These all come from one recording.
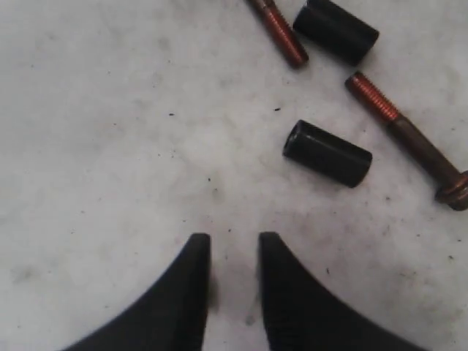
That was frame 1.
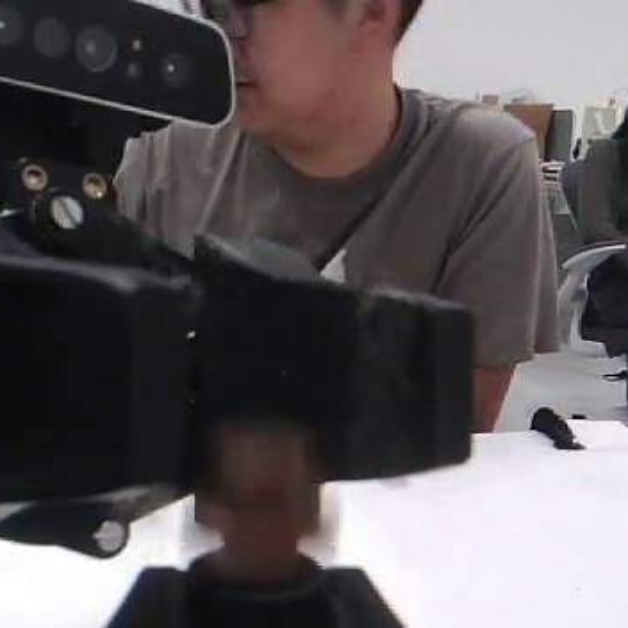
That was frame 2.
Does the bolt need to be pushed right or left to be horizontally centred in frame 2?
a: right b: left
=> a: right
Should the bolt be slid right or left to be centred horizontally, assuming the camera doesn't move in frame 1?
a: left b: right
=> a: left
